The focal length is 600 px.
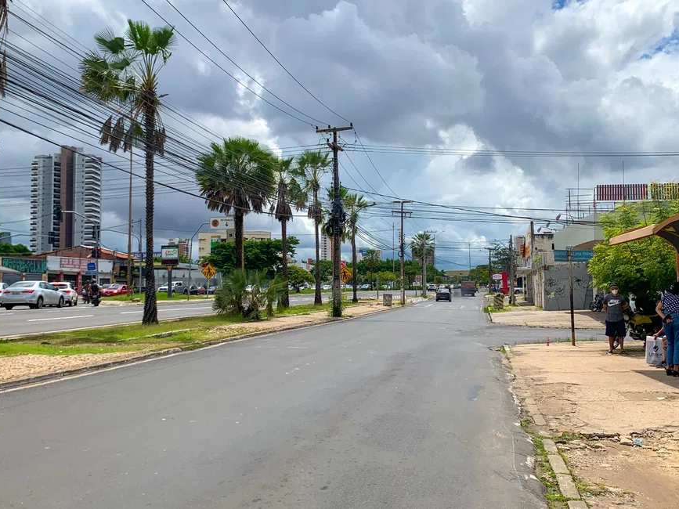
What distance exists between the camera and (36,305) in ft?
116

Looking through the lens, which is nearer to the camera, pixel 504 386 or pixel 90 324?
pixel 504 386

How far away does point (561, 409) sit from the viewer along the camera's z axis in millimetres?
8496

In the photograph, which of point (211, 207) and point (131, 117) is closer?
point (131, 117)

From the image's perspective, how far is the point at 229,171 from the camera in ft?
99.9

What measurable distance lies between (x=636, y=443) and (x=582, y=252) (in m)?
27.5

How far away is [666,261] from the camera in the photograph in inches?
597

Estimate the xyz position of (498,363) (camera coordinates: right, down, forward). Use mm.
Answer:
(3686, 2535, 14023)

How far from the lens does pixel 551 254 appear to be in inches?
2042

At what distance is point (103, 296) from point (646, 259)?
170 feet

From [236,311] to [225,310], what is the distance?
47cm

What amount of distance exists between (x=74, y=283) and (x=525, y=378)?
229 ft

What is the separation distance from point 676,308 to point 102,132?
15791 mm

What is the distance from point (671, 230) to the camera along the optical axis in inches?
466

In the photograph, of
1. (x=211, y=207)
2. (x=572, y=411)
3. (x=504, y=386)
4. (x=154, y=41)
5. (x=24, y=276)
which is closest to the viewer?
(x=572, y=411)

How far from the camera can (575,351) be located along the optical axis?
618 inches

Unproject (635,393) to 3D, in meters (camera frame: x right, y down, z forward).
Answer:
(4.55, 2.14, 9.31)

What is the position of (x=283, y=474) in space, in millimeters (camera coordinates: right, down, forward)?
(-500, 1941, 5329)

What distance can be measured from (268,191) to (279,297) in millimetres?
7652

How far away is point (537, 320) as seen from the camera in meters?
29.6

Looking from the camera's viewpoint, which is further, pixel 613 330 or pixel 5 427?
pixel 613 330

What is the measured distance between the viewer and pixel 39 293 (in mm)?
35144

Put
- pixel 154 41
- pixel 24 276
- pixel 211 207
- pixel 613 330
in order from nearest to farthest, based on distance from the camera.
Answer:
pixel 613 330
pixel 154 41
pixel 211 207
pixel 24 276
